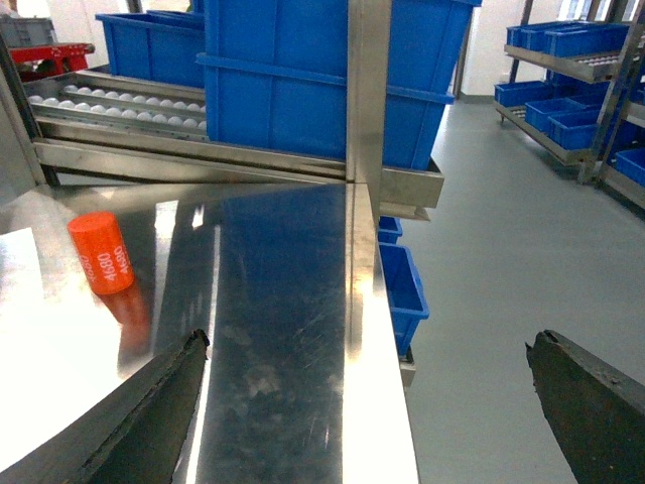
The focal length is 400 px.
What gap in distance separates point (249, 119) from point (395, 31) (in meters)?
0.310

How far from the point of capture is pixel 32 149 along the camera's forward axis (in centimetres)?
72.1

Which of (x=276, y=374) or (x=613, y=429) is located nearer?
(x=613, y=429)

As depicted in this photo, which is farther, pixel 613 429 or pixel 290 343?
pixel 290 343

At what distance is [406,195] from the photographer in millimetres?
813

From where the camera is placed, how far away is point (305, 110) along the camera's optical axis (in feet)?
2.516

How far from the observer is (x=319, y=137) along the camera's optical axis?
793mm

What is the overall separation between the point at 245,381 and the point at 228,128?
0.589m

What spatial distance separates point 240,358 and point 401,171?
0.540 meters

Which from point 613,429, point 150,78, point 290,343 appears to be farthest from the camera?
point 150,78

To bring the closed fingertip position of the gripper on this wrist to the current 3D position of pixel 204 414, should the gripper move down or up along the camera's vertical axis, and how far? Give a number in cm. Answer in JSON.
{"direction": "down", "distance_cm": 10.7}

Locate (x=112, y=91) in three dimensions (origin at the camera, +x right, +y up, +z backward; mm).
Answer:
(-607, 446, -1124)

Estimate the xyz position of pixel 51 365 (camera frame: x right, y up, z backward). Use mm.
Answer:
(-249, -103, -360)

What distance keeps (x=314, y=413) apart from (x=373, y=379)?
61mm

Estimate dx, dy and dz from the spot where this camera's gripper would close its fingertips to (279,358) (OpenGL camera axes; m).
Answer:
(-0.055, -0.076, -0.268)

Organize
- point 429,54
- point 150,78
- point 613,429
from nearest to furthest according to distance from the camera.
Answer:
point 613,429 → point 429,54 → point 150,78

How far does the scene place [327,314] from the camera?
426 mm

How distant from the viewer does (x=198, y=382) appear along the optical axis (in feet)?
0.326

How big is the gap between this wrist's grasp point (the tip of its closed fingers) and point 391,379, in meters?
0.268

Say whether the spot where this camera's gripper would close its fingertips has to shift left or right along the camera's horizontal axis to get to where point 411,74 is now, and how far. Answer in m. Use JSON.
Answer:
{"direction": "right", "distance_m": 0.139}

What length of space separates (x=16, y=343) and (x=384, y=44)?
23.83 inches

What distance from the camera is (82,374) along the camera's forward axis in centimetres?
35.1

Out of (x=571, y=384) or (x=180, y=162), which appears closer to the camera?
(x=571, y=384)

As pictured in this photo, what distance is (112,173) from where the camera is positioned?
75.1 centimetres

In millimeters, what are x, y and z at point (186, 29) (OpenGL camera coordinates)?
(-393, 609, -1107)

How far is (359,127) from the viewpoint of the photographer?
0.689 meters

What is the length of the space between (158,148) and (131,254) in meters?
0.319
